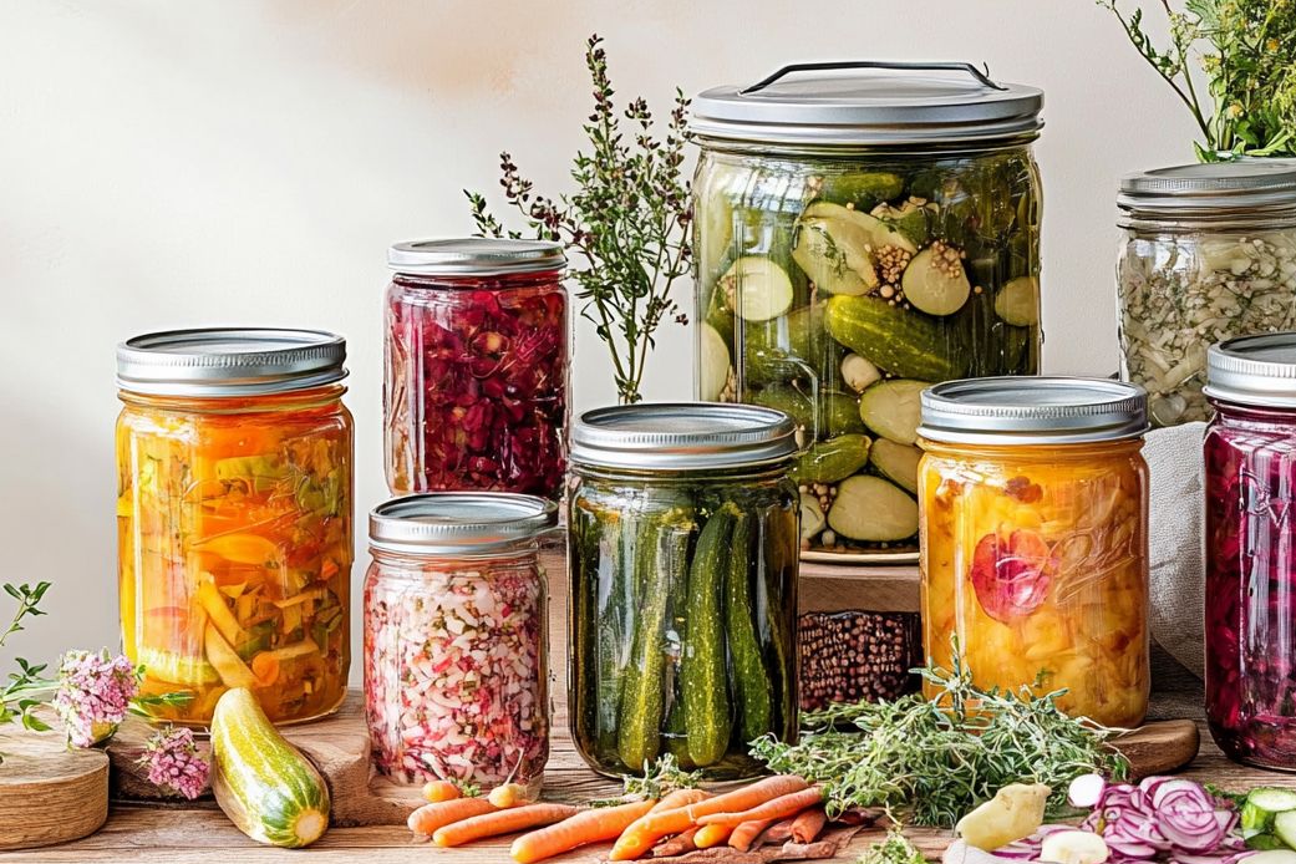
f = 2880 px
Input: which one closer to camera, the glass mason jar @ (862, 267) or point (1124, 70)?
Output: The glass mason jar @ (862, 267)
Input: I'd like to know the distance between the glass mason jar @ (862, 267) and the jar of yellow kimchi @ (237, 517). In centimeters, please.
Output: 29.6 cm
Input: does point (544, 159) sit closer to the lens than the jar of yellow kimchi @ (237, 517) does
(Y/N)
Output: N
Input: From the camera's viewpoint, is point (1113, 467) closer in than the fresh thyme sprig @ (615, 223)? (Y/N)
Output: Y
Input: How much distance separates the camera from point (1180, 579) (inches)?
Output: 52.9 in
